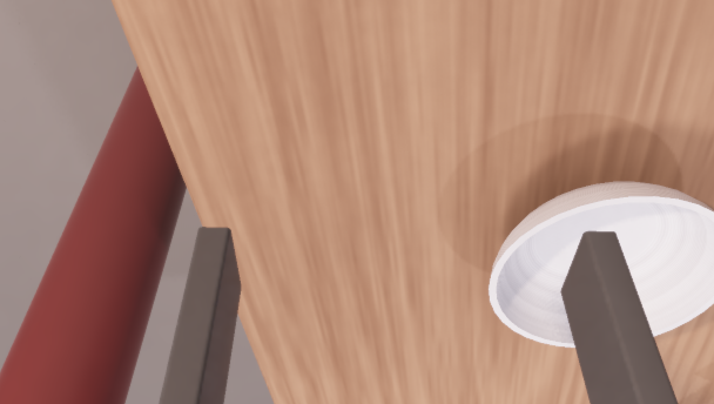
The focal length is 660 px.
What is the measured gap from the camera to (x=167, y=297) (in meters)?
1.569

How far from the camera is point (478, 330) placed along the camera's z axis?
0.351 metres

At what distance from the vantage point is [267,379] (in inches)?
15.37

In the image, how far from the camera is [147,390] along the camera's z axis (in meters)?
1.882

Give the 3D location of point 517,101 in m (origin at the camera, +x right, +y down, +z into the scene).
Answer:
(0.060, -0.037, 0.247)

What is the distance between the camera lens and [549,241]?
0.295 metres

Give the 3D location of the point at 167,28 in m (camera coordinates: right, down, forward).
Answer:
(-0.066, -0.060, 0.227)

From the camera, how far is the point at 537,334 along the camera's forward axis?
0.303 metres

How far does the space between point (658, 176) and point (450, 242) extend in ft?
0.297

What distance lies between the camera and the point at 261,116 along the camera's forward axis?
0.253 metres

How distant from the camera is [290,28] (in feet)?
0.743
